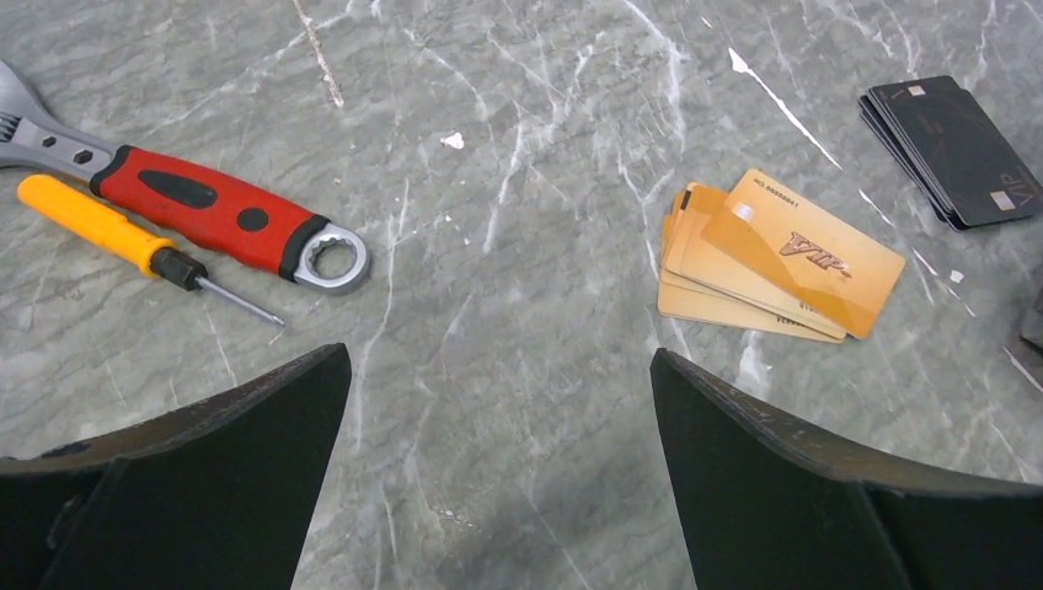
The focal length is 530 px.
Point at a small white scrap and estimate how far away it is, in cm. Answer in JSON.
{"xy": [454, 141], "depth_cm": 27.9}
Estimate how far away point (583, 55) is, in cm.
31.1
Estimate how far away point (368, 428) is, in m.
0.215
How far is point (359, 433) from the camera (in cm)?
21.4
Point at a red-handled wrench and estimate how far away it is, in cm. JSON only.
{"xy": [226, 214], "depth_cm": 23.7}
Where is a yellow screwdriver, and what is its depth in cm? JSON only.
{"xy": [52, 197], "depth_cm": 23.6}
